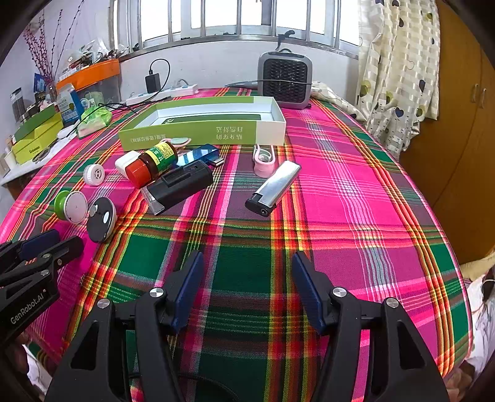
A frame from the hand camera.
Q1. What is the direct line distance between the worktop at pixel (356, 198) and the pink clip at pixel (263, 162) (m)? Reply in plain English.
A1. ~0.102 metres

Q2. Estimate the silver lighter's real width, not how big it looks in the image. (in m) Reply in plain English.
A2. I'd say 0.020 metres.

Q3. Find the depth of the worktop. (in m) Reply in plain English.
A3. Roughly 0.171 metres from the viewpoint.

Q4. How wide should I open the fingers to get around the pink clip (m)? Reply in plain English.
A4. Approximately 0.022 metres.

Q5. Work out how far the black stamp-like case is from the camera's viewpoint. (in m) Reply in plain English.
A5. Looks like 0.157 metres.

